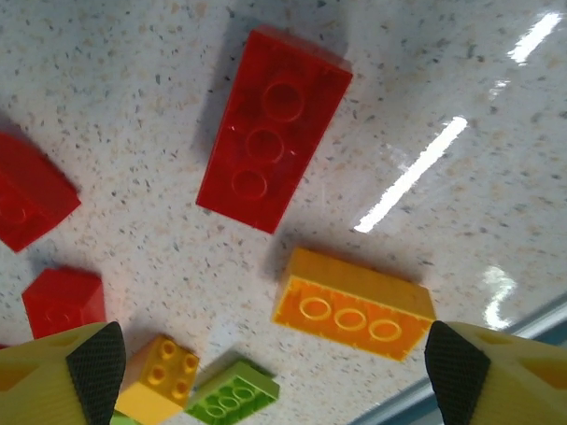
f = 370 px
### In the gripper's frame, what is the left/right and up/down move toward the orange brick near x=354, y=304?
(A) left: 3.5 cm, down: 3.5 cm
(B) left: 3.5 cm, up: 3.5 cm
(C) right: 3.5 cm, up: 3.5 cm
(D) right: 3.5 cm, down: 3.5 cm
(D)

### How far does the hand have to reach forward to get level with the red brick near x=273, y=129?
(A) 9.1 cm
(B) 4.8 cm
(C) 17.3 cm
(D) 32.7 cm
(B)

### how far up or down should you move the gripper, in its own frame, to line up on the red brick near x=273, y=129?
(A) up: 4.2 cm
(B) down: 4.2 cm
(A)

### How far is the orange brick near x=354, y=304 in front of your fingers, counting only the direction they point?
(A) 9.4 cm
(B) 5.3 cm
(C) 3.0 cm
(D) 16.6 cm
(B)

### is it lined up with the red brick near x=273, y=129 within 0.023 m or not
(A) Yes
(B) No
(B)

